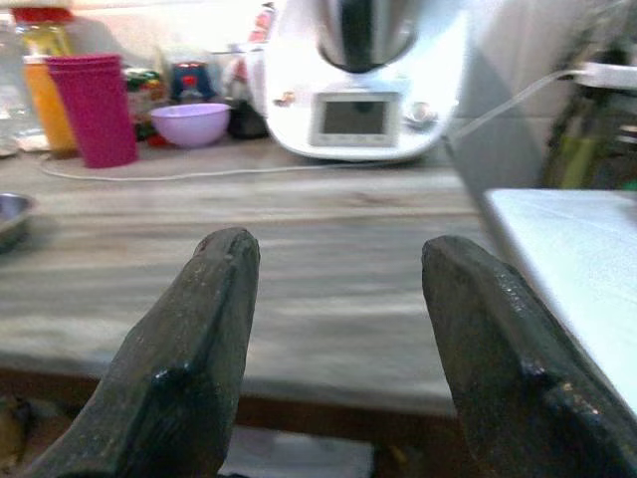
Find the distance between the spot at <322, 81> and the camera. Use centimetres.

The depth of the spot at <322, 81> is 58.1 cm.

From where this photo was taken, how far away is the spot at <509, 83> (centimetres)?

The range from the camera to the spot at <509, 83> is 75.3 cm.

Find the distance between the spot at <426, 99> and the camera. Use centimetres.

Relative to the camera, the spot at <426, 99> sits at a depth of 53.4 cm.

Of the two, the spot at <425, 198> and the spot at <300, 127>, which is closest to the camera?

Between the spot at <425, 198> and the spot at <300, 127>, the one more in the foreground is the spot at <425, 198>.

